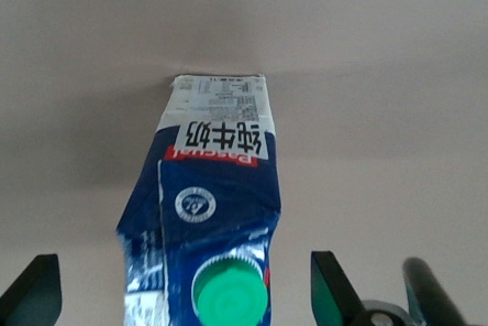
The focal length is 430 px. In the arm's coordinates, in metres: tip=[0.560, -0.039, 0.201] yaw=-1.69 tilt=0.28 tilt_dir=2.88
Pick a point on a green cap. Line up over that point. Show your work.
Green cap: pixel (231, 297)
Where the gripper would land: (187, 241)
Offset right in the picture ~ 0.018 m
Offset up in the picture ~ -0.023 m
Picture right, in the arm's axes = (cos(yaw), sin(yaw)) = (cos(-1.69), sin(-1.69)) = (-0.119, -0.993)
Picture up, in the arm's axes = (-sin(yaw), cos(yaw)) = (0.993, -0.119)
Move = offset right * picture right + offset up * picture up = 0.018 * (-0.119, -0.993) + (-0.023) * (0.993, -0.119) = (-0.025, -0.015) m
New position = tip + move = (0.560, -0.039) + (-0.025, -0.015) = (0.535, -0.054) m
Length of the move = sqrt((-0.025)**2 + (-0.015)**2) = 0.029 m
Lined up to begin with (within 0.02 m)? 0.029 >= 0.02, so no
